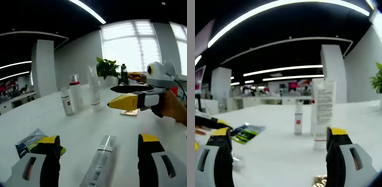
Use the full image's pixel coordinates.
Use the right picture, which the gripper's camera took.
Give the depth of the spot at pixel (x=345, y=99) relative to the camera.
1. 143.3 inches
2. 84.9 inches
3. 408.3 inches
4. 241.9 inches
2
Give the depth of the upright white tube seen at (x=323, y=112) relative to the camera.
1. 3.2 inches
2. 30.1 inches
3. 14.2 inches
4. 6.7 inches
4
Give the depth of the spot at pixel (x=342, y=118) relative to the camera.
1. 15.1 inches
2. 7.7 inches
1
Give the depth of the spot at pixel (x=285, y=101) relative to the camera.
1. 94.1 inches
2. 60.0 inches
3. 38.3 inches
1
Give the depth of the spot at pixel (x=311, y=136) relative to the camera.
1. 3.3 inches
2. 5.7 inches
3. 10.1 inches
3
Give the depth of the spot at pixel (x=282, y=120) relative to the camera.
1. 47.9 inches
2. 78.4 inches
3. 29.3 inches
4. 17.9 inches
4
